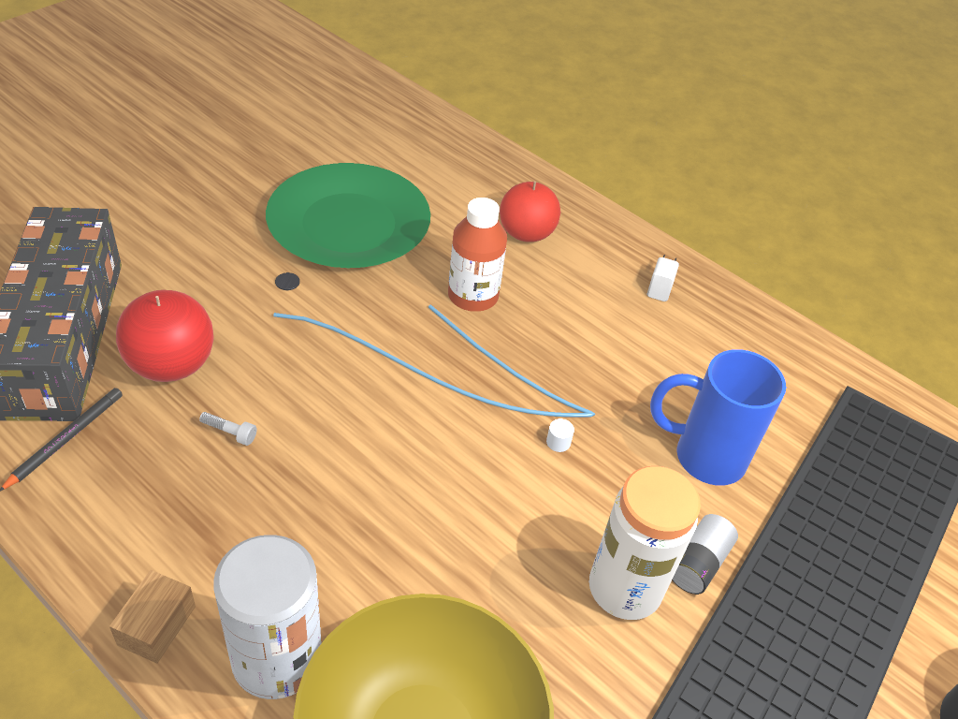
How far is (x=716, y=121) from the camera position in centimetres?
237.1

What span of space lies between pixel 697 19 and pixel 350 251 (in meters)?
2.03

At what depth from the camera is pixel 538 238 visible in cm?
104.0

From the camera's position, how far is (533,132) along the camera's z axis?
2.27 meters

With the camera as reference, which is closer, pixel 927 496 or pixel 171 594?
pixel 171 594

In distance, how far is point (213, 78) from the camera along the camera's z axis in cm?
122.3

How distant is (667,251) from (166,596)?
64.2cm

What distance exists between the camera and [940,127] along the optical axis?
244.4 cm

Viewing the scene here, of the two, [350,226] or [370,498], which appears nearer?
[370,498]

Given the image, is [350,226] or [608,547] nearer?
[608,547]

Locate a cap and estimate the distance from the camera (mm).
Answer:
(559,435), 859 mm

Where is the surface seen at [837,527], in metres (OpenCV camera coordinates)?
(0.306, 0.143, 0.824)

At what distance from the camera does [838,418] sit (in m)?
0.91

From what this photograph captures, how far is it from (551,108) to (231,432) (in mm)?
1693

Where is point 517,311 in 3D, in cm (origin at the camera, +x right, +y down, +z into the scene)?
(4.0, -4.9, 99.0)

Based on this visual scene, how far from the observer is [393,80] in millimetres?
1256

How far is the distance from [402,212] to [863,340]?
1.18m

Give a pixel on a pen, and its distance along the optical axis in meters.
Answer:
(62, 438), 0.823 meters

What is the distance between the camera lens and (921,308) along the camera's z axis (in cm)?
197.4
